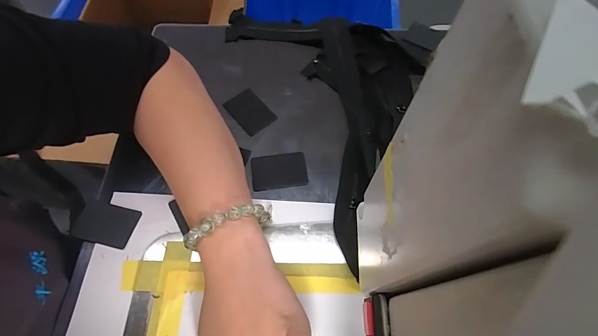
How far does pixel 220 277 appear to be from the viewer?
0.22 metres

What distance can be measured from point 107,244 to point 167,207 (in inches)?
2.21

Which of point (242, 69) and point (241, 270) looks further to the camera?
point (242, 69)

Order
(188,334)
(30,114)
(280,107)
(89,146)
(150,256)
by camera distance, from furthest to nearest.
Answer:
(89,146)
(280,107)
(150,256)
(188,334)
(30,114)

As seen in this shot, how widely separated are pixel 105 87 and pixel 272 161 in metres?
0.15

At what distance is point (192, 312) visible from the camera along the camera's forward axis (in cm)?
25.1

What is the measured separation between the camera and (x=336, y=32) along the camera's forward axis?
0.36 m

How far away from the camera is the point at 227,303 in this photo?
0.684ft

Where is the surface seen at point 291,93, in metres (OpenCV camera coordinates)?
(-0.008, -0.082, 0.347)

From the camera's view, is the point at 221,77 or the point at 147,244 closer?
the point at 147,244

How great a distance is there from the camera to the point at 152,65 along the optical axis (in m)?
0.27

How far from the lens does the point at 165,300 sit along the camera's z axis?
0.828 feet

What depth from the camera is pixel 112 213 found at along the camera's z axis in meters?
0.28

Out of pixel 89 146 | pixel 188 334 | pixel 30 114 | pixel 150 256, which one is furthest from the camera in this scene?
pixel 89 146

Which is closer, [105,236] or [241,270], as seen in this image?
[241,270]

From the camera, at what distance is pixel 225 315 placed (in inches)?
8.09

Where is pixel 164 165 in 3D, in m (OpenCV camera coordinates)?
(-0.113, -0.002, 0.265)

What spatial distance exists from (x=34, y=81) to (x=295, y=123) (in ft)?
0.70

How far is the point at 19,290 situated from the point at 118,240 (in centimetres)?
7.5

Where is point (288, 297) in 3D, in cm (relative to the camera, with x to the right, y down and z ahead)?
(-0.7, 8.9, 21.7)

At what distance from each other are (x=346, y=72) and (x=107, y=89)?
0.735 feet

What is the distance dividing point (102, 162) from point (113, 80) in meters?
0.28

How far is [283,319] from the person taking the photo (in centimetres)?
20.4
